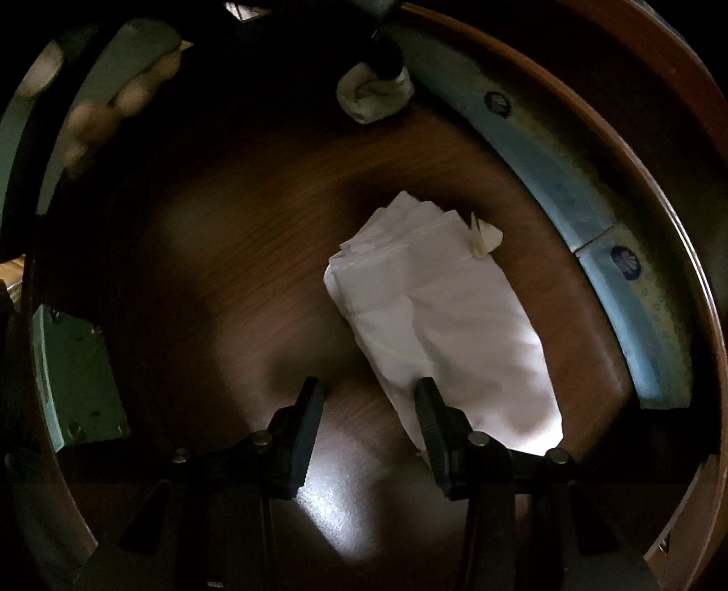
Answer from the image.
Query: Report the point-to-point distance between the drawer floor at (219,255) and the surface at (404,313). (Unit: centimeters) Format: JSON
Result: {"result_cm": 11.8}
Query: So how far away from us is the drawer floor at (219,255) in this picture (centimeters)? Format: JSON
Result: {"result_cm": 15.8}
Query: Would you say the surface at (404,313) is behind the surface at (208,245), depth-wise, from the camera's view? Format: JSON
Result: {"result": false}
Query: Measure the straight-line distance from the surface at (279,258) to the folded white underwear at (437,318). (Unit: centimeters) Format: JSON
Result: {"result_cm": 9.4}
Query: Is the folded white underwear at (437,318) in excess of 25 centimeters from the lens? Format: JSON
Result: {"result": false}
